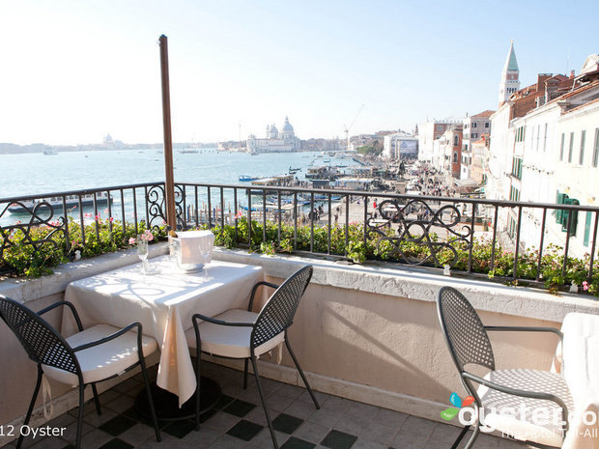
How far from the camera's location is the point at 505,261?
3469mm

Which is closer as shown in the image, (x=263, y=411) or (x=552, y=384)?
(x=552, y=384)

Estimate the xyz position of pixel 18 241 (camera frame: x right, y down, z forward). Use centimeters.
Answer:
(-235, 15, 349)

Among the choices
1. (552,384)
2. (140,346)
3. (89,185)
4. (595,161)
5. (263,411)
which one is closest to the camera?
(552,384)

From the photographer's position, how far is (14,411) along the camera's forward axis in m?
3.16

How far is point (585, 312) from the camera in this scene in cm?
288

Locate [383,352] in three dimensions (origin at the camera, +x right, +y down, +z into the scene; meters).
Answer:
(0.70, 1.08, 3.56)

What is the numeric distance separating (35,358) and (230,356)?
4.18 feet

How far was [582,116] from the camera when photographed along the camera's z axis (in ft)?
64.3

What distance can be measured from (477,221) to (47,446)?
43360 mm

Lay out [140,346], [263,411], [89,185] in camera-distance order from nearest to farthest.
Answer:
[140,346]
[263,411]
[89,185]

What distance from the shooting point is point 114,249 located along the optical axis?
14.0 ft

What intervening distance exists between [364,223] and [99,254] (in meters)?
2.61

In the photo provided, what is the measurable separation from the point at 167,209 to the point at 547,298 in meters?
3.40

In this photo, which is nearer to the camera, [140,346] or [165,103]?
[140,346]

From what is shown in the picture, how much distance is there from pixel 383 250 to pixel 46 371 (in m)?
2.75

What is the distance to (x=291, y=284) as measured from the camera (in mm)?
3009

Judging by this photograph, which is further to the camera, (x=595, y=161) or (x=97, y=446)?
(x=595, y=161)

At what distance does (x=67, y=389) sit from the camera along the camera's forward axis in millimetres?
3515

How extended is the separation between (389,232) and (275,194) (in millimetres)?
1200

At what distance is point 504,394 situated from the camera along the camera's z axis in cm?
240

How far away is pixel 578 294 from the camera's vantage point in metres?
3.09

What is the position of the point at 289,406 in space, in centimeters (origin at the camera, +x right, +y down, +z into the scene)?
(-9, 155, 357)
